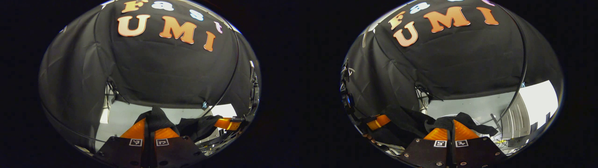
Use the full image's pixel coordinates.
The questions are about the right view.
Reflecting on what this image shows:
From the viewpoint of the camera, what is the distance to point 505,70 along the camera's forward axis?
0.719 metres

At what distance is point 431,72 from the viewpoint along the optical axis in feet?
2.835

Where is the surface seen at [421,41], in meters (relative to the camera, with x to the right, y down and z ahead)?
(-0.273, -0.500, 0.568)

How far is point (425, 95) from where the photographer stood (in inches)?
46.67

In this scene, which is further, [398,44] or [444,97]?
[444,97]

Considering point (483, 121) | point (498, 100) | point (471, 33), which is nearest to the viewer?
point (471, 33)

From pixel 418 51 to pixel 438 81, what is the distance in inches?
19.63

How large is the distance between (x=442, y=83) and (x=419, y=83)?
336 mm

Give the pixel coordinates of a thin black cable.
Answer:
[523, 71]

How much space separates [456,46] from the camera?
60.2 centimetres

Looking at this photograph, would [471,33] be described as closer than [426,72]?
Yes

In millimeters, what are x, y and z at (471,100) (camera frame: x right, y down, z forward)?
(349, 254, 1115)

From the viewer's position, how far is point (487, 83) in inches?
36.29

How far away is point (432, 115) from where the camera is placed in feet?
3.506

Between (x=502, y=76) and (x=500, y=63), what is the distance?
244mm

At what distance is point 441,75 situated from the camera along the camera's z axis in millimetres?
888

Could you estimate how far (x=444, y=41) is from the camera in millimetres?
569

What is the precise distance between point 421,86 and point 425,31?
81.4 cm
